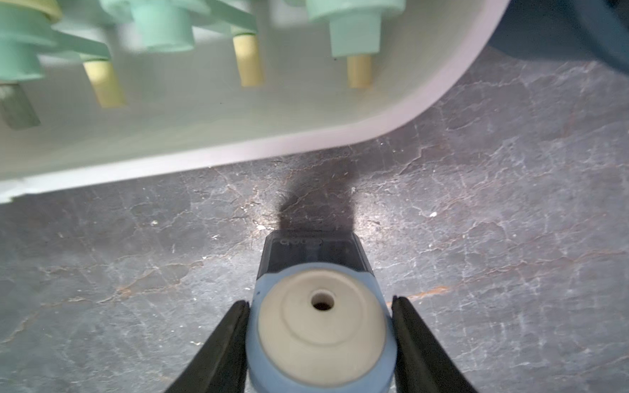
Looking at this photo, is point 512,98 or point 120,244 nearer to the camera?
point 512,98

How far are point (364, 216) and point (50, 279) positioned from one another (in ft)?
0.78

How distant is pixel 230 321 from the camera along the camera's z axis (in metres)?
0.09

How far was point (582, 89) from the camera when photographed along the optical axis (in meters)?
0.12

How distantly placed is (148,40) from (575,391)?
34.6 cm

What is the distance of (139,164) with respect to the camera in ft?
0.25

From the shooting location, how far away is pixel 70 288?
0.619ft

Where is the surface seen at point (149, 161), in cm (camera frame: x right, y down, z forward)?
(-5.2, -1.0, 7.7)

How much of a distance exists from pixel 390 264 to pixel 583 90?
13.7 cm

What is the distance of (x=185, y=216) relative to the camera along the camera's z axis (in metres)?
0.16

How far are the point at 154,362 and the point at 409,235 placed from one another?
23.3 cm

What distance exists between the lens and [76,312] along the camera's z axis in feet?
0.65

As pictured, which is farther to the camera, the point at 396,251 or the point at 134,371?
the point at 134,371

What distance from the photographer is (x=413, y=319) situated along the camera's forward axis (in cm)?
8.3

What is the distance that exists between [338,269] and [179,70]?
12.3 cm

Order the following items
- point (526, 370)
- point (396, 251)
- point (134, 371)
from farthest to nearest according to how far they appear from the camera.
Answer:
point (134, 371), point (526, 370), point (396, 251)

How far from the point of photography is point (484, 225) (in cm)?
14.9

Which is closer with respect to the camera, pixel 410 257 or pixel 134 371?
pixel 410 257

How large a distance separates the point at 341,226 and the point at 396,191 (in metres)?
0.04

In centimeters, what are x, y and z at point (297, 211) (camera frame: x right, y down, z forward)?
(-1.1, 0.9, 15.4)

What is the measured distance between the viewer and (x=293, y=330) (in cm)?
8.3

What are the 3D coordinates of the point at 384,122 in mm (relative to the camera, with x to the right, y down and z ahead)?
(20, -20, 68)

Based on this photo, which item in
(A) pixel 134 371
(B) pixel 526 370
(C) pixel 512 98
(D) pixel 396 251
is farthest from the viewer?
(A) pixel 134 371
